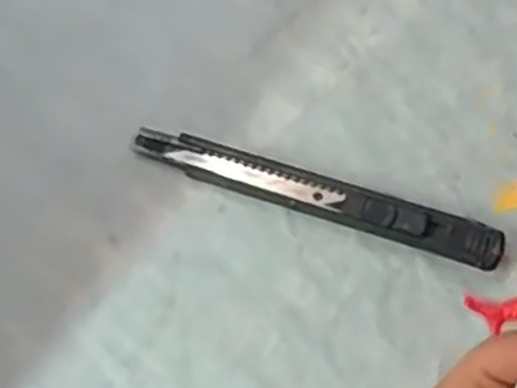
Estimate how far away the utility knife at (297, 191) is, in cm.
31.9
